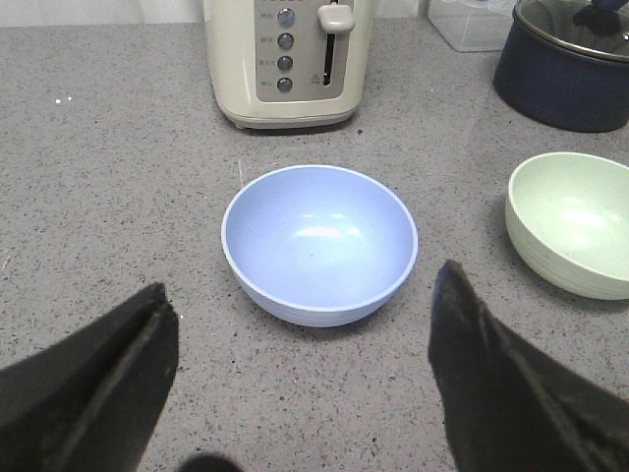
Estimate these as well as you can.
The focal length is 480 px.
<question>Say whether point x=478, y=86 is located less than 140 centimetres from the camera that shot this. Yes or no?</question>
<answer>Yes</answer>
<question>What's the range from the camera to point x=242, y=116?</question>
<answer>From where the picture was taken, point x=242, y=116 is about 46.6 centimetres away.</answer>
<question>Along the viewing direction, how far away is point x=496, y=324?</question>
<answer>The camera is separated from point x=496, y=324 by 9.0 centimetres.</answer>
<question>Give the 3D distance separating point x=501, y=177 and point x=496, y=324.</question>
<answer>In the real scene, point x=501, y=177 and point x=496, y=324 are separated by 40.8 centimetres, point to point.</answer>
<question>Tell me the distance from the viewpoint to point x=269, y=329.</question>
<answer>Seen from the camera, point x=269, y=329 lies at a depth of 33.8 centimetres.</answer>
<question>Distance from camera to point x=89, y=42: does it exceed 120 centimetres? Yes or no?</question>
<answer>No</answer>
